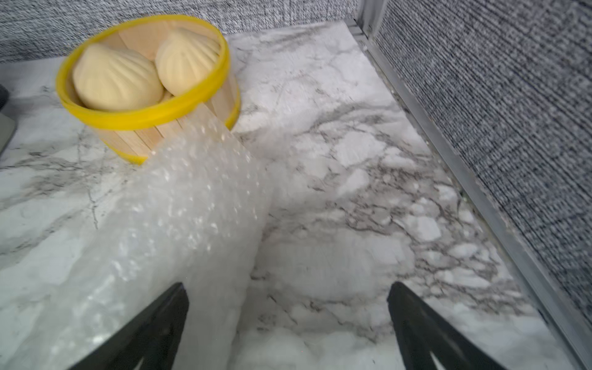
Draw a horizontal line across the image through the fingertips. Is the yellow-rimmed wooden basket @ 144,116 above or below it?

In the image, the yellow-rimmed wooden basket @ 144,116 is above the fingertips.

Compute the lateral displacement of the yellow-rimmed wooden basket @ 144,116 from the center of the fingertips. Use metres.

0.122 metres to the left, roughly.

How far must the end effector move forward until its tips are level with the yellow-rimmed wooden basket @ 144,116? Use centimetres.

That'd be 11.3 centimetres.

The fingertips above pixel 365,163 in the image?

No.

